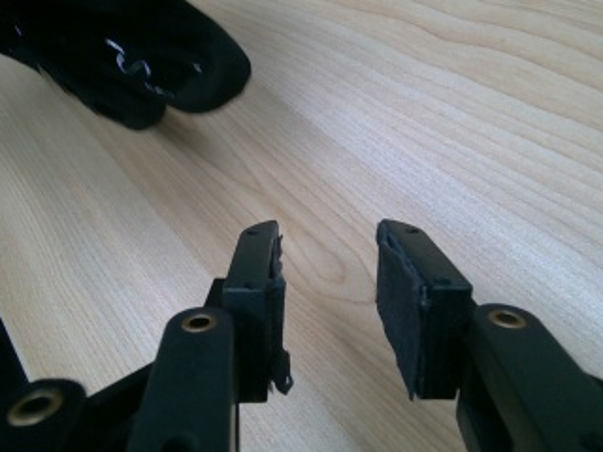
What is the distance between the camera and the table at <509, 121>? 16.0 cm
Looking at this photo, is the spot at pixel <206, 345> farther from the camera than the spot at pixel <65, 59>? no
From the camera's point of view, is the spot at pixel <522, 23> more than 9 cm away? yes
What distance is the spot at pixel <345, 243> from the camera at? 15.4 cm
